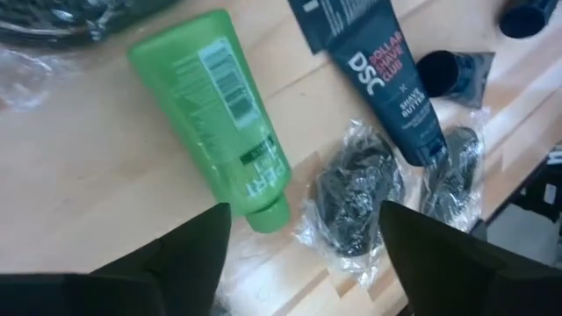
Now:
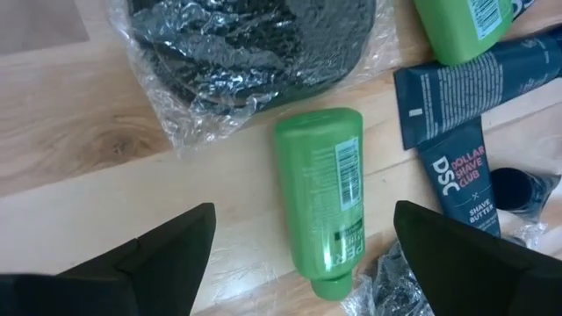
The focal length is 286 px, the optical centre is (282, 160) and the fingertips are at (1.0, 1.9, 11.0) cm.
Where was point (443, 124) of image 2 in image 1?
[346, 13]
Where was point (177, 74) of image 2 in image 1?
out of view
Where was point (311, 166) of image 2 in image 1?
[177, 83]
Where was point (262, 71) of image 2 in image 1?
out of view
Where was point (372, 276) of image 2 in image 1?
[314, 198]
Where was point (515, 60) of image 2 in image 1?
out of view
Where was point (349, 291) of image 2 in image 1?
[293, 219]
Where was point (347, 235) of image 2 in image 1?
[256, 157]
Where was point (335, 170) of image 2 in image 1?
[210, 82]
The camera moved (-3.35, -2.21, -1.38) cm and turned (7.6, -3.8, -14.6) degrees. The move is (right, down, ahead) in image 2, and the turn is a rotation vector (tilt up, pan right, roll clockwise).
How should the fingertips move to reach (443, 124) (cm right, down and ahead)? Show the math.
In image 1: (346, 13)
Lens distortion: small
Corrected for the turn = (346, 13) rotated by (-7.6, 3.8, 14.6) degrees = (392, 77)
Parallax in x = 392 - 443 = -51 px
Pixels from centre = 392 - 282 = 110 px
Depth = (focal length · move right - pixels from centre · move ahead) / parallax = (286 · (-3.35) - 110 · (-1.38)) / (-51) = (-958.1 - (-151.8)) / (-51) = -806.3 / (-51) = 15.8 cm
Right of the camera ≈ 9.0 cm
Down from the camera ≈ -2.1 cm
Offset = (right, down, depth) - fingertips = (9.0, -2.1, 15.8) - (1.0, 1.9, 11.0) = (8.0, -4.0, 4.8) cm
Between the fingers? no
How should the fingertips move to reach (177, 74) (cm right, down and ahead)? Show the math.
In image 1: out of view, so can't triangulate
Estimated depth ≈ 10.1 cm
Right of the camera = (x - centre x) · depth / focal length = (177 - 282) · 10.1 / 286 = -3.7 cm
Down from the camera = (y - centre y) · depth / focal length = (74 - 160) · 10.1 / 286 = -3.0 cm
Offset = (right, down, depth) - fingertips = (-3.7, -3.0, 10.1) - (1.0, 1.9, 11.0) = (-4.7, -4.9, -0.9) cm
Between the fingers? no
